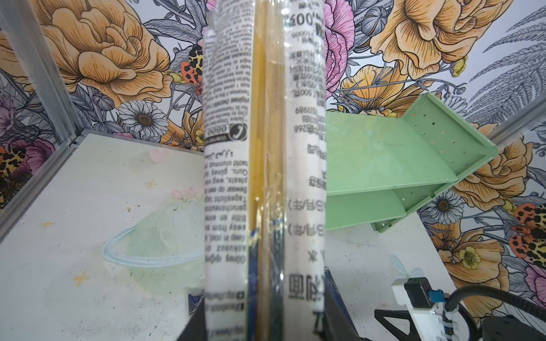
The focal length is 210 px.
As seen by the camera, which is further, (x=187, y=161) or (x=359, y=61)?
(x=187, y=161)

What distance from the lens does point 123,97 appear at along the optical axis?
1.702ft

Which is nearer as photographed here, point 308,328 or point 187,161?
point 308,328

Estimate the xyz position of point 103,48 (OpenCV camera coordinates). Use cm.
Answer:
(-37.4, -25.1, 43.2)

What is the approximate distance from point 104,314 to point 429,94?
2.619 feet

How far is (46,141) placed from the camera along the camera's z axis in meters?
0.509

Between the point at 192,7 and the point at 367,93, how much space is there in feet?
1.453

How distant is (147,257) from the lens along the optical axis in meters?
0.430

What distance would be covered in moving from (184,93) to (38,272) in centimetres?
43.3

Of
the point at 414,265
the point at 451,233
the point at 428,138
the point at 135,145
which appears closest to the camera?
the point at 428,138

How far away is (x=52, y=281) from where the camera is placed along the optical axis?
362mm

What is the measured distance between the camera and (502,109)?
58.5 cm

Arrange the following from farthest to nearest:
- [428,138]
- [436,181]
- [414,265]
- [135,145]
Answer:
[414,265] > [135,145] > [428,138] > [436,181]

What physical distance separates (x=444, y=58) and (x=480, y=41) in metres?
0.067

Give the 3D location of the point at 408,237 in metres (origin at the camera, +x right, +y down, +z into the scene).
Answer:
(0.450, 0.207, 0.704)

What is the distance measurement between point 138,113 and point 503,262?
1.089 metres

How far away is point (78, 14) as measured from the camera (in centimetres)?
38.7

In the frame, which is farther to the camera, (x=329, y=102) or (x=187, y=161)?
(x=187, y=161)

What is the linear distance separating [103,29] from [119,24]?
3.8cm

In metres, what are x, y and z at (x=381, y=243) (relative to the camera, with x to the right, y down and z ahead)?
(0.334, 0.209, 0.651)

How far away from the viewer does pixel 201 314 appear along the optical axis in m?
0.067

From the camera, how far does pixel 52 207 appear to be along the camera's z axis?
42.7 cm

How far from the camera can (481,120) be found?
2.005 feet
